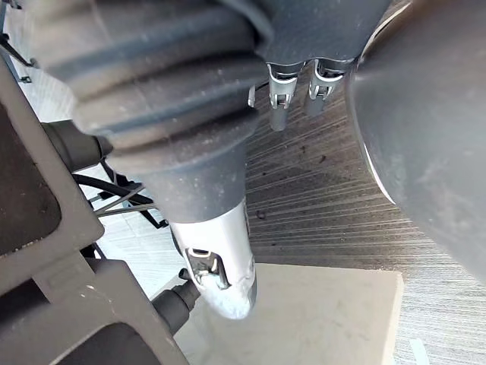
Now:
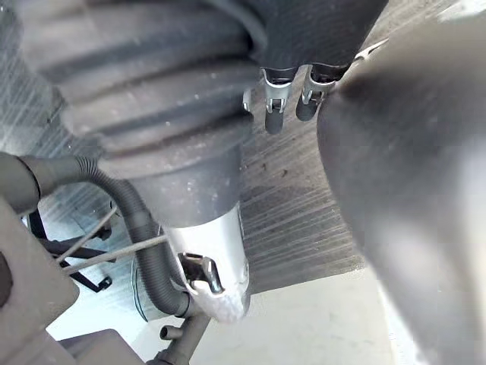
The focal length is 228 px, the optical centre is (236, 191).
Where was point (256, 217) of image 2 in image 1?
[289, 196]
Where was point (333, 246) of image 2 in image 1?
[362, 241]
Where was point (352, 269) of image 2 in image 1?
[376, 268]
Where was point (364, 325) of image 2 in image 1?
[365, 321]
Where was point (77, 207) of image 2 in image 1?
hidden
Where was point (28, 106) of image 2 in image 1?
hidden
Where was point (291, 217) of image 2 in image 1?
[323, 204]
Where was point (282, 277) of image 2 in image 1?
[306, 257]
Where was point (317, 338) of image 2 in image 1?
[317, 318]
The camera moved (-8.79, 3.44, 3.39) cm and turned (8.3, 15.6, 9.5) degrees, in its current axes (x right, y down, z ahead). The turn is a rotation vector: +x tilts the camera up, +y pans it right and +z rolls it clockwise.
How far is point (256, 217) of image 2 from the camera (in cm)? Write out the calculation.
In image 1: (289, 196)
Lens distortion: small
With the camera's turn undone = (289, 196) rotated by (-8.3, -15.6, -9.5) degrees = (229, 225)
Shift in x = 229 - 256 = -27 px
Pixels from centre = 229 - 236 = -7 px
Depth = (focal length * move right - pixels from centre * move ahead) / shift = (228 * (-8.79) - (-7) * 3.39) / (-27) = (-2004.12 - (-23.73)) / (-27) = -1980.39 / (-27) = 73.3 cm
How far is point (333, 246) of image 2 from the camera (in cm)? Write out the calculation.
In image 1: (362, 241)
Lens distortion: small
With the camera's turn undone = (362, 241) rotated by (-8.3, -15.6, -9.5) degrees = (301, 254)
Shift in x = 301 - 333 = -32 px
Pixels from centre = 301 - 236 = 65 px
Depth = (focal length * move right - pixels from centre * move ahead) / shift = (228 * (-8.79) - 65 * 3.39) / (-32) = (-2004.12 - 220.35) / (-32) = -2224.47 / (-32) = 69.5 cm
